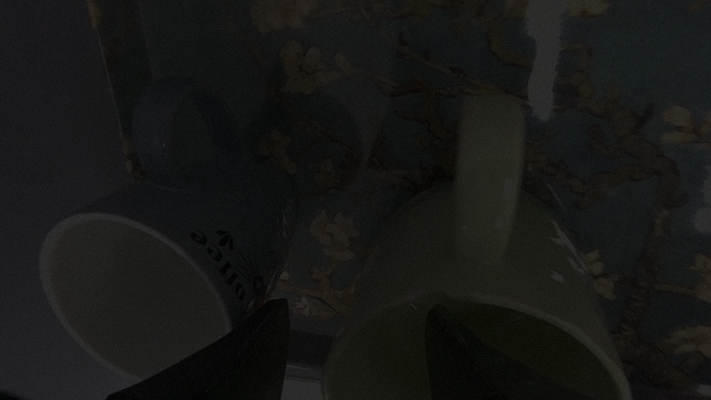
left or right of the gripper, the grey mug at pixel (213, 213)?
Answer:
left
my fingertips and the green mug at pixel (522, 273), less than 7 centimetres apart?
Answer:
yes
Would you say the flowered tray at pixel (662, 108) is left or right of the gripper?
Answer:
right
